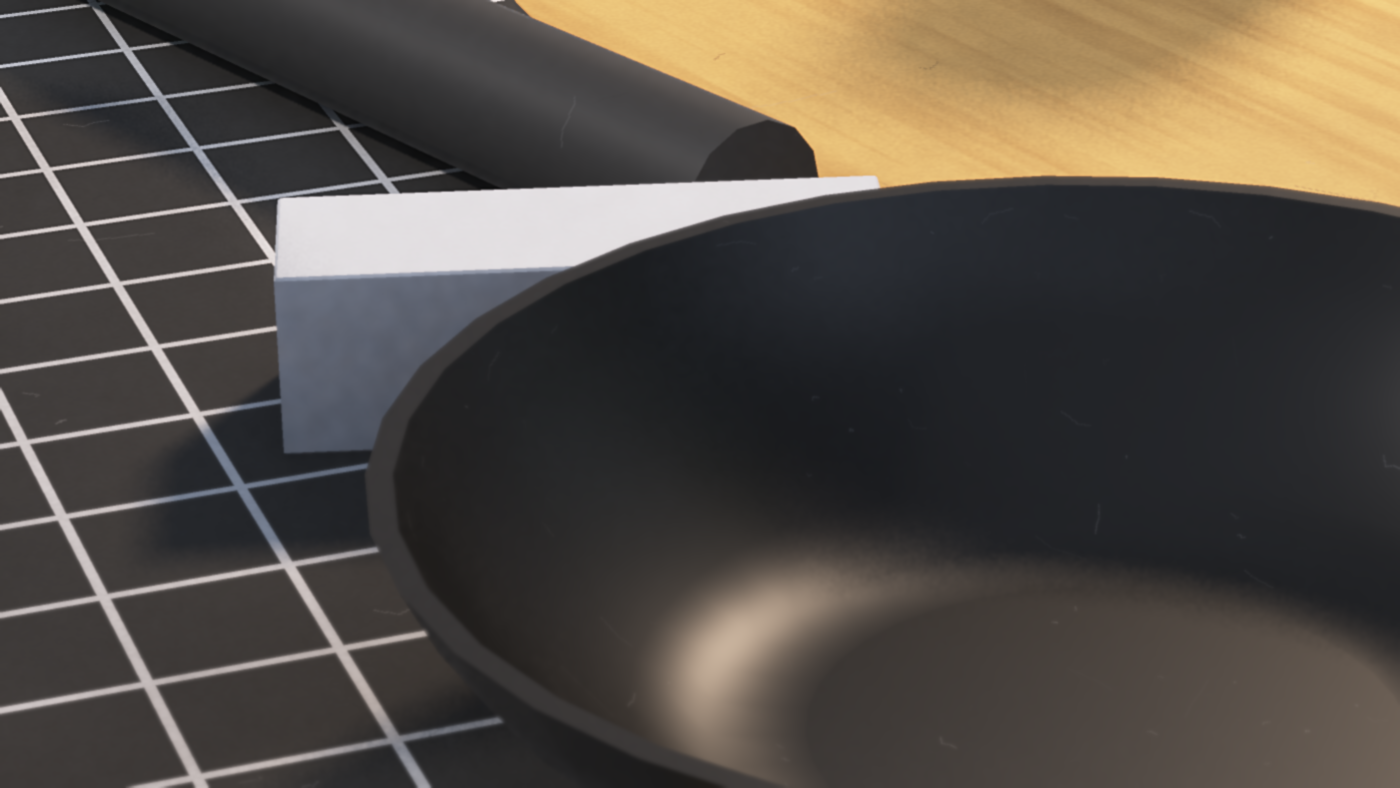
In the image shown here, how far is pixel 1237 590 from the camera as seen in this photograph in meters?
0.50

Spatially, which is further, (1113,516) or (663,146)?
(663,146)

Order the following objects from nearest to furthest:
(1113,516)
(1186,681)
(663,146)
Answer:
(1186,681) → (1113,516) → (663,146)

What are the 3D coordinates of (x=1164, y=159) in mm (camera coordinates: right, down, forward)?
(70, -35, 641)

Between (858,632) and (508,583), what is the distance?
0.153 ft

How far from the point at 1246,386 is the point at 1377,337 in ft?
0.06

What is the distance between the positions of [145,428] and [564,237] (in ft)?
0.20

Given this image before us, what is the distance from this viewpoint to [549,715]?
40.9 centimetres

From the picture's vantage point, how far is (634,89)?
23.44 inches

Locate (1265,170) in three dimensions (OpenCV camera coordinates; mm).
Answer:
(85, -34, 636)

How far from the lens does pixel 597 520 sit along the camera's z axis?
1.615ft

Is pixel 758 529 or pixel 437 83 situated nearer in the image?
pixel 758 529

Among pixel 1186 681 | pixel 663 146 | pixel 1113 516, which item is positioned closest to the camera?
pixel 1186 681

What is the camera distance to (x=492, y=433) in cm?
48.6

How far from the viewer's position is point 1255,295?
0.53 metres

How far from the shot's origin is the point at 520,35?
2.018 feet

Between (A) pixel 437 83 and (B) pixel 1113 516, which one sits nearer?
(B) pixel 1113 516

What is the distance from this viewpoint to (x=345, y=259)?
542mm

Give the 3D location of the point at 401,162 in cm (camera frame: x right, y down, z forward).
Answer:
(-4.5, -3.5, 63.9)

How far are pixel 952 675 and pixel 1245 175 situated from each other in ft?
0.56

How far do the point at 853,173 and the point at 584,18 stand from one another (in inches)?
3.18

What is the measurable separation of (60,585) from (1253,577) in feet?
0.47

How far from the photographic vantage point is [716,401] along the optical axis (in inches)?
20.18
